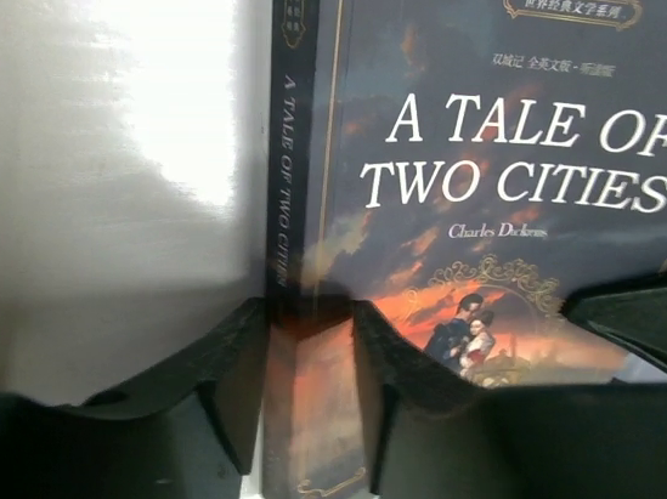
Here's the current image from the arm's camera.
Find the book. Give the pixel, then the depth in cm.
(519, 153), 13.7 cm
